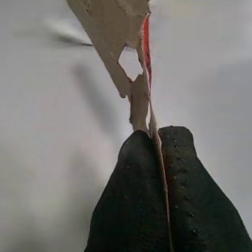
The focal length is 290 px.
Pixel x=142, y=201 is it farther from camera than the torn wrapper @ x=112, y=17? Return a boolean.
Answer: False
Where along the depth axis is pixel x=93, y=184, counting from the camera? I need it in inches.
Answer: 7.0 in
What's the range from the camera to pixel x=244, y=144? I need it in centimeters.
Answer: 19.5 cm
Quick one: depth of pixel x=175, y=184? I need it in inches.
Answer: 2.7 in
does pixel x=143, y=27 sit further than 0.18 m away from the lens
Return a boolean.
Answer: False
